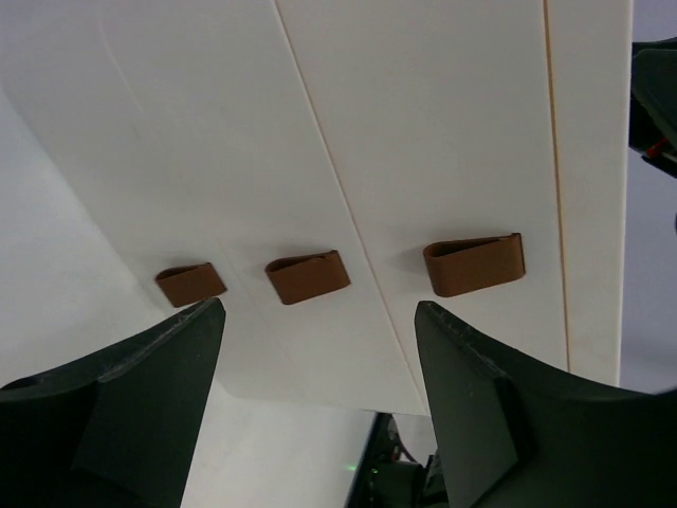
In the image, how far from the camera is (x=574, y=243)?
0.15m

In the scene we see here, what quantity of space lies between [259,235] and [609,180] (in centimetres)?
14.1

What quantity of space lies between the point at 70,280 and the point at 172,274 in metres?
0.05

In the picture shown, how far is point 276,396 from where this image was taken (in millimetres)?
289

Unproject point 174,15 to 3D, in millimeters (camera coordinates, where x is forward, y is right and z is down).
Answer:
(143, -56, -86)

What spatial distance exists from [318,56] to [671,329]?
28.69 inches

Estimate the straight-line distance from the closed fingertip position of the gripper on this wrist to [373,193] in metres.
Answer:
0.05

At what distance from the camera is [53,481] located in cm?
6.5

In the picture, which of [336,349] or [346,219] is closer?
[346,219]

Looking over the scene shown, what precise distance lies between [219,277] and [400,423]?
1.550ft

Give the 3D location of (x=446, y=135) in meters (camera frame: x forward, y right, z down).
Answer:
(0.142, 0.039, -0.043)

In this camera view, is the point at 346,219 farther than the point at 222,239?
No

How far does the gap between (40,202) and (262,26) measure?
137 mm

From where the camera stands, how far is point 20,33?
0.17 m

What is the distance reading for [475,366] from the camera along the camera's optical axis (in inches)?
3.46

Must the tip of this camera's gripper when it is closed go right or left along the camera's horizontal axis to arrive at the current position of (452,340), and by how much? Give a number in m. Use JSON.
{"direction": "right", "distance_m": 0.035}

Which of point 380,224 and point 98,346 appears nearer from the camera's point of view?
point 380,224

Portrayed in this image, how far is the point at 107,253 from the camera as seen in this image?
0.727 ft

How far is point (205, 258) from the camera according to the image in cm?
21.7

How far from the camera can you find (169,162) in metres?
0.18

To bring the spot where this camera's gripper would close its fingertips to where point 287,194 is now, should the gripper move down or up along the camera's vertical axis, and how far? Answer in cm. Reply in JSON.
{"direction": "up", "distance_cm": 4.5}

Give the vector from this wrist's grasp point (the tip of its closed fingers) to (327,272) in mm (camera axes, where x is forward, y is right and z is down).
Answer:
(43, 2, -12)

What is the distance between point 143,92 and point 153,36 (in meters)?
0.02

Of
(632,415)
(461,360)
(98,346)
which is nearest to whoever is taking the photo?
(632,415)

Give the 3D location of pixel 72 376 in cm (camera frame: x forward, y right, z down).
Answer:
(7.8, -5.0, 2.2)

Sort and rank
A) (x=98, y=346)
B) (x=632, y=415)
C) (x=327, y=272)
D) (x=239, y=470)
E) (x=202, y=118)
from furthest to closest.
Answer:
(x=239, y=470) → (x=98, y=346) → (x=327, y=272) → (x=202, y=118) → (x=632, y=415)

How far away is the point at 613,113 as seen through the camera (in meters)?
0.12
